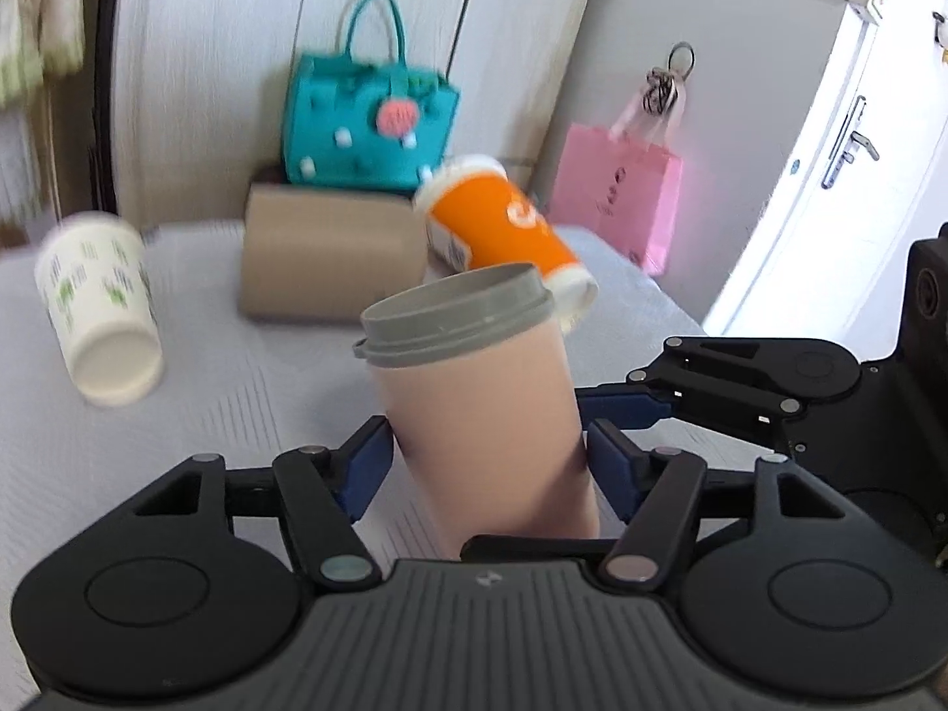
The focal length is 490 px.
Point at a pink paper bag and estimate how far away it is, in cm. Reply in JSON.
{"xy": [616, 186], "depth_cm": 97.4}
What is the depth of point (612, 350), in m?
0.35
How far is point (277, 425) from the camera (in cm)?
21.6
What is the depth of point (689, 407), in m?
0.17
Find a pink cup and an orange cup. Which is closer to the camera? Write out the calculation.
Pink cup: at (467, 360), depth ≈ 12.0 cm
Orange cup: at (481, 221), depth ≈ 32.6 cm
Depths: 12.0 < 32.6
Answer: pink cup
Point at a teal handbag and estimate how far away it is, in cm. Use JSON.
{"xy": [362, 126], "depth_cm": 74.2}
